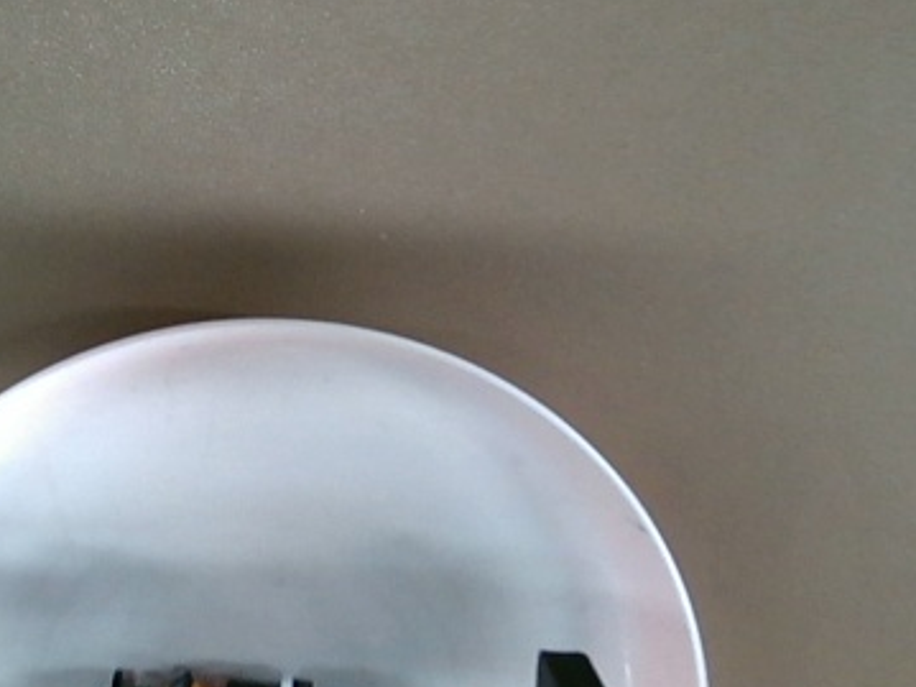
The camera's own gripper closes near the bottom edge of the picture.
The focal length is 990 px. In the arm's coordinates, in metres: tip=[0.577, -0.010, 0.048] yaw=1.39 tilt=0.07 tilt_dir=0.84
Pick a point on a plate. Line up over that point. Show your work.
Plate: pixel (332, 504)
Spot straight below the gripper: (254, 564)
Error right in the image ≈ 0.016 m
Error up in the image ≈ 0.013 m
Image right, in the arm's axes = (cos(yaw), sin(yaw)) = (cos(1.39), sin(1.39)) = (0.180, 0.984)
Image up, in the arm's axes = (-sin(yaw), cos(yaw)) = (-0.984, 0.180)
Move = error right · image right + error up · image up = 0.016 · (0.180, 0.984) + 0.013 · (-0.984, 0.180) = (-0.010, 0.018) m
Goal = tip + move = (0.577, -0.010) + (-0.010, 0.018) = (0.567, 0.008) m
Distance to move = √((-0.010)² + 0.018²) = 0.021 m
Lined up before moving (within 0.02 m)? 0.021 ≥ 0.02, so no
